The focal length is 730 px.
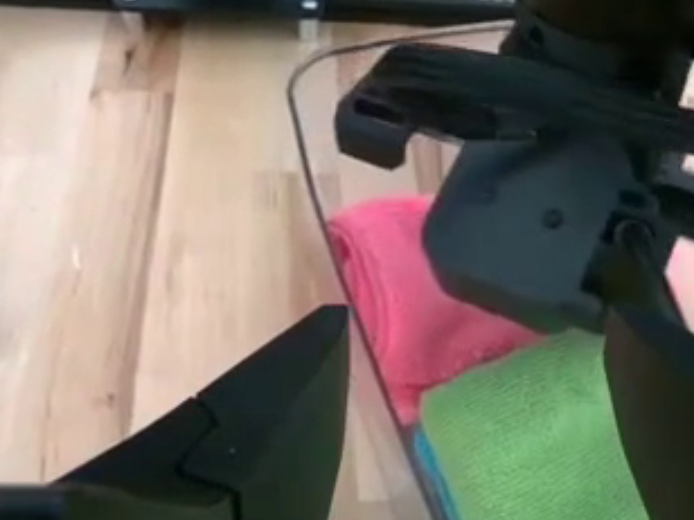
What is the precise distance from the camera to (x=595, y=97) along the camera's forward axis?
0.188 meters

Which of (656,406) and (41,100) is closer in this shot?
(656,406)

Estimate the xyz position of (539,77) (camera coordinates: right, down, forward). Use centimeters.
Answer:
(5.4, -5.1, 19.8)

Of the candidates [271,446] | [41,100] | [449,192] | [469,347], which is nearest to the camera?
[271,446]

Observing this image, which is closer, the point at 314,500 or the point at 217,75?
the point at 314,500

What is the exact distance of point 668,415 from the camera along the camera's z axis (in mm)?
85

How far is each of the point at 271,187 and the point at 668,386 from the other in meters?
0.326

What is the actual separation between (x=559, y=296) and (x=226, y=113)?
27.7cm

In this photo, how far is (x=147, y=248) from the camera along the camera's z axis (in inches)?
14.52

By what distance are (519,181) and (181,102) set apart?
269mm

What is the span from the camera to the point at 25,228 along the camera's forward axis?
0.370m

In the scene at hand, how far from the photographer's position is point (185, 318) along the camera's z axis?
0.350m

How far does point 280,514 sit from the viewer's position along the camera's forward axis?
7.3 cm

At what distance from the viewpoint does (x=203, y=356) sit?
34.0cm

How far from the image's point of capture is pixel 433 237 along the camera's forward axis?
21.1cm

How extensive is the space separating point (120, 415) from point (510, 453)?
17.0cm

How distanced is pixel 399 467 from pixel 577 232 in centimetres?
15.5

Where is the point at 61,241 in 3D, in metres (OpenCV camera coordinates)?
(-0.136, -0.009, 0.368)

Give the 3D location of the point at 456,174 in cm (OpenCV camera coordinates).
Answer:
(3.3, -2.6, 21.6)

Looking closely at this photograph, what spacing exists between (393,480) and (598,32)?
20.0cm

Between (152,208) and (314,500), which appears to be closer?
(314,500)

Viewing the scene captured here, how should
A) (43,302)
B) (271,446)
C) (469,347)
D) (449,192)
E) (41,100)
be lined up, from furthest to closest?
(41,100), (43,302), (469,347), (449,192), (271,446)

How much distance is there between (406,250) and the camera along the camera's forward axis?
1.045 ft
